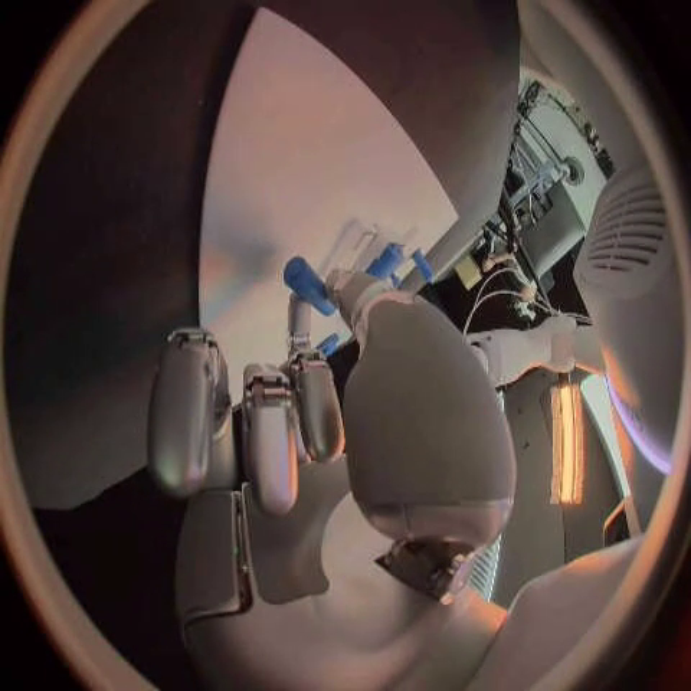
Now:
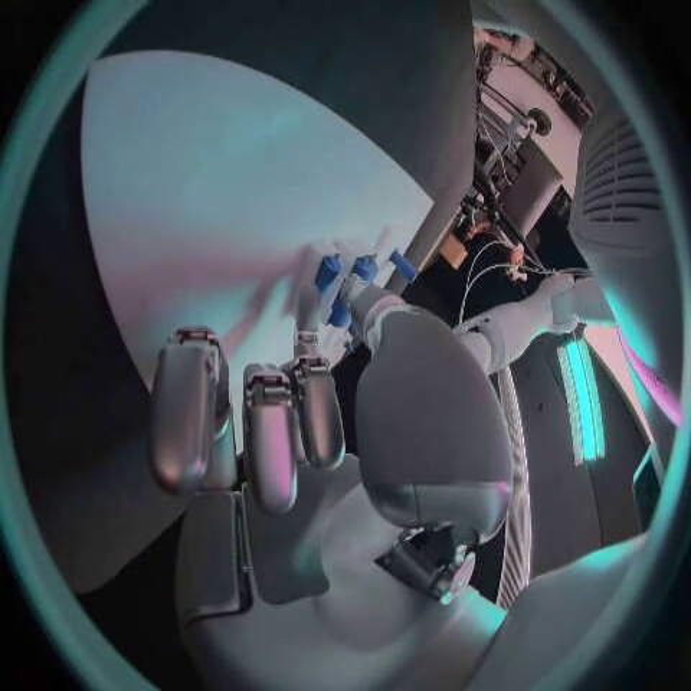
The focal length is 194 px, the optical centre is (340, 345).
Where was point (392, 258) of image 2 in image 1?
[414, 256]
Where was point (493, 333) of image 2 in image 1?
[492, 352]
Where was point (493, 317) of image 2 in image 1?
[495, 337]
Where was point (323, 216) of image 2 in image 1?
[370, 199]
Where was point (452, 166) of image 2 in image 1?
[481, 188]
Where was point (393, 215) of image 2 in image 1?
[422, 217]
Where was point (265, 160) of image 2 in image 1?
[344, 141]
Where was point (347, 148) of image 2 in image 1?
[400, 151]
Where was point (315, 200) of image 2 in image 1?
[368, 184]
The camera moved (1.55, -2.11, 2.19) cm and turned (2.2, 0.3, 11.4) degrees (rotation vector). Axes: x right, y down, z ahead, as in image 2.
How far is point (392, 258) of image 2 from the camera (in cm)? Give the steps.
In image 1: (414, 256)
Lens distortion: too large to triangulate
Depth by eye ≈ 25.0 cm
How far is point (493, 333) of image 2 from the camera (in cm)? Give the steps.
In image 1: (492, 352)
Lens distortion: too large to triangulate
Depth by eye ≈ 32.8 cm
